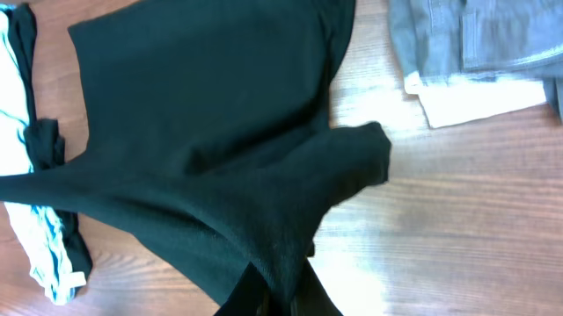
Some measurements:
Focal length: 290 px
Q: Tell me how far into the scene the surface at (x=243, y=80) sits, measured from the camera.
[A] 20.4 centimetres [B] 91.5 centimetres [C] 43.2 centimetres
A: C
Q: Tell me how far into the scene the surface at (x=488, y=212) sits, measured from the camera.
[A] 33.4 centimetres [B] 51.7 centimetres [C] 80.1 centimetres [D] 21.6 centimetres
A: A
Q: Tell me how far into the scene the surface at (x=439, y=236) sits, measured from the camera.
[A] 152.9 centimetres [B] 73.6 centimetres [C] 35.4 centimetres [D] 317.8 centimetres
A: C
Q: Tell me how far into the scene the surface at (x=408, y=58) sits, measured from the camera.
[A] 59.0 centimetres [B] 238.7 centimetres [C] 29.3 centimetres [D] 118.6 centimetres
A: C
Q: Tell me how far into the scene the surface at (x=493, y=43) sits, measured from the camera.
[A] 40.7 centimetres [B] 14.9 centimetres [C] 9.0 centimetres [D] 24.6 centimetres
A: D
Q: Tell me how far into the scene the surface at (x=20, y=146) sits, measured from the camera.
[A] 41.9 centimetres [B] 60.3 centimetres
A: B
